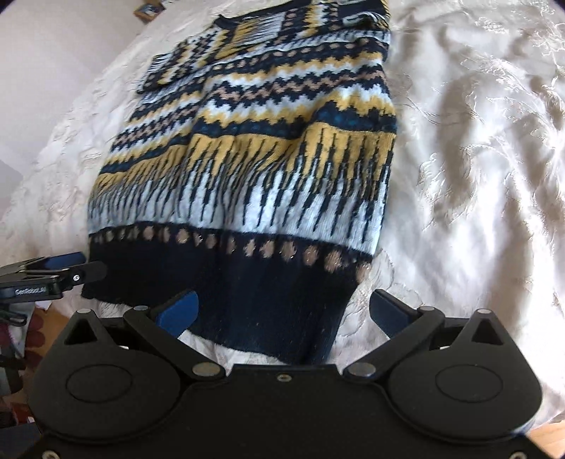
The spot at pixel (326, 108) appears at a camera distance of 18.3 cm.
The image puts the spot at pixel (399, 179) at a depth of 15.2 cm.
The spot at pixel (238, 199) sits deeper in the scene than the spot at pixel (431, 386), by 13.8 cm.
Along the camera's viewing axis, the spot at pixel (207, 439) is 3.5 cm out.
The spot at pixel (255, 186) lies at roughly 17.9 cm from the camera.
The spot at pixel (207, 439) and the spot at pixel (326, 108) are 20.2 cm apart.
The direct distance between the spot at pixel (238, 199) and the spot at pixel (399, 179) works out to 10.9 cm.
